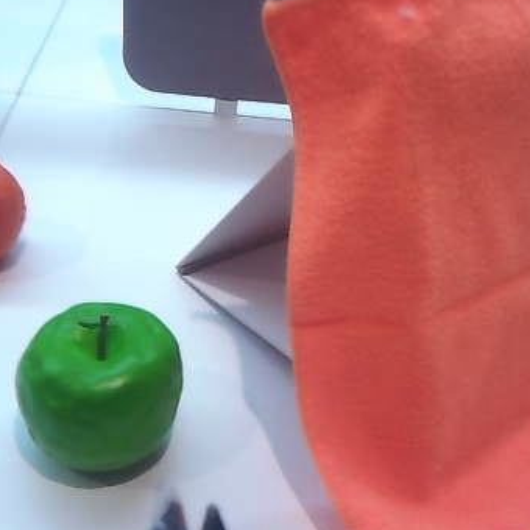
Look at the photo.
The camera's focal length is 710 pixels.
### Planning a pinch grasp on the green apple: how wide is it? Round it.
3 inches

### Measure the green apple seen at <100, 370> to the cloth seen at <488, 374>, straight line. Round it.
8 inches

